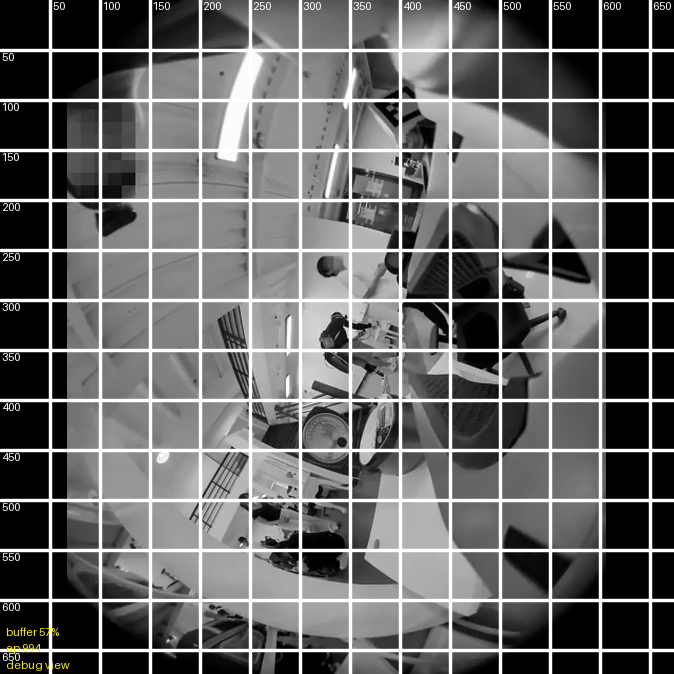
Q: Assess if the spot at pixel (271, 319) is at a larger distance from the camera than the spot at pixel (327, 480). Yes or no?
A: Yes.
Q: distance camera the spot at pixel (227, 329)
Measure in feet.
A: 11
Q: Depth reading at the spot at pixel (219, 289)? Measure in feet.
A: 5
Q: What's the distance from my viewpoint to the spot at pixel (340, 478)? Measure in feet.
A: 6
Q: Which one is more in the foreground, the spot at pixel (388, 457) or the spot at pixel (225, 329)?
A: spot at pixel (388, 457)
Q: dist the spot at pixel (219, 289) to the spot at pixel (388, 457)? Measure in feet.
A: 7
